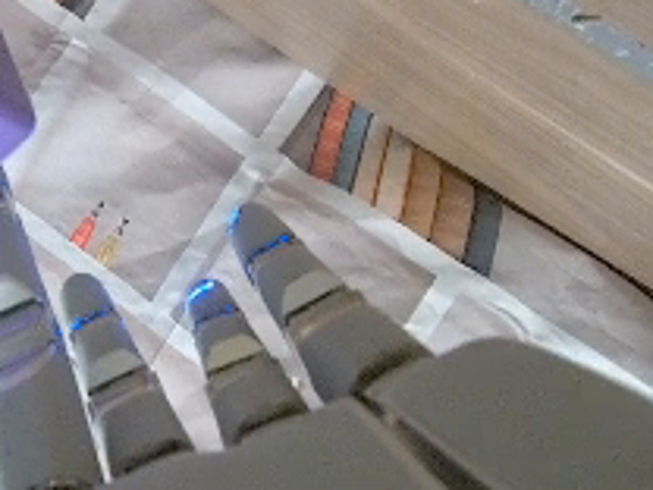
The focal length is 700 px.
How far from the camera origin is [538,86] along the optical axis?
390 mm

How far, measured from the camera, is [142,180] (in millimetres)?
561

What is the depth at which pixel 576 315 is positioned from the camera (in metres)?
0.553

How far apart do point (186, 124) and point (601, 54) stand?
1.056ft

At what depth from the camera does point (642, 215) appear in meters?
0.458

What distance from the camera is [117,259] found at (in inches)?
21.74

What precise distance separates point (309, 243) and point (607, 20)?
0.912ft

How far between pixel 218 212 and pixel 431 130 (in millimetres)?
164

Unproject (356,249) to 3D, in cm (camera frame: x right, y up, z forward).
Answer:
(1.6, -0.4, 55.2)

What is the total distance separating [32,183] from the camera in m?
0.550

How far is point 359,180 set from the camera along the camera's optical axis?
0.564m

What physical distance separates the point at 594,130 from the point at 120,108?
1.117 feet

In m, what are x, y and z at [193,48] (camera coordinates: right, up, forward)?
(-0.112, 0.146, 0.572)

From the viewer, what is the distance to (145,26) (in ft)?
1.867

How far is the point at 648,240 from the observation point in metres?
0.482

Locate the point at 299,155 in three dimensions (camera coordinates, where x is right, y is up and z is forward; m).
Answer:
(-0.027, 0.064, 0.571)
